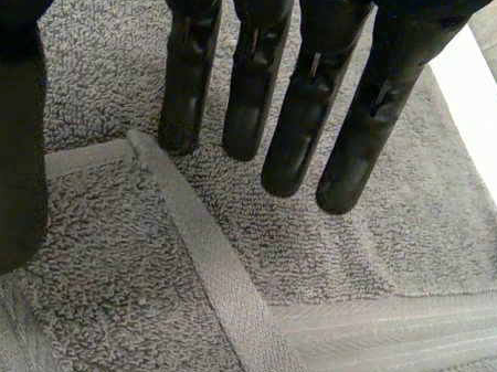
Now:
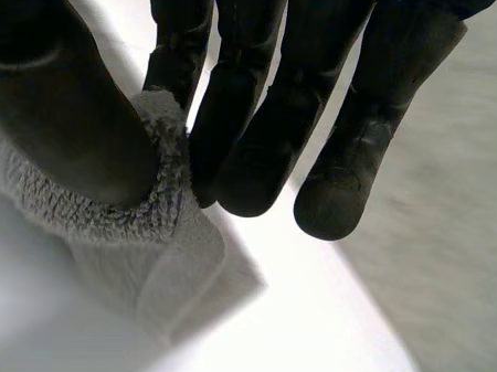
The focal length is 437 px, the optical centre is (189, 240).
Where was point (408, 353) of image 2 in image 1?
out of view
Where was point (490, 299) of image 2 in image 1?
out of view
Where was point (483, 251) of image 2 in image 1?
out of view
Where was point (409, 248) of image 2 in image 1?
out of view
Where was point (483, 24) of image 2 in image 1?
out of view
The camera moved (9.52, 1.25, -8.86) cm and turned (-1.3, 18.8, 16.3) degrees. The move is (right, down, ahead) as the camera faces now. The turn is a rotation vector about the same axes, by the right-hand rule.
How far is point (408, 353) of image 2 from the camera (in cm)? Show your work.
In image 1: out of view, so can't triangulate
Estimated depth ≈ 62.9 cm
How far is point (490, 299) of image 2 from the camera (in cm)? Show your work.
In image 1: out of view, so can't triangulate
Estimated depth ≈ 55.5 cm
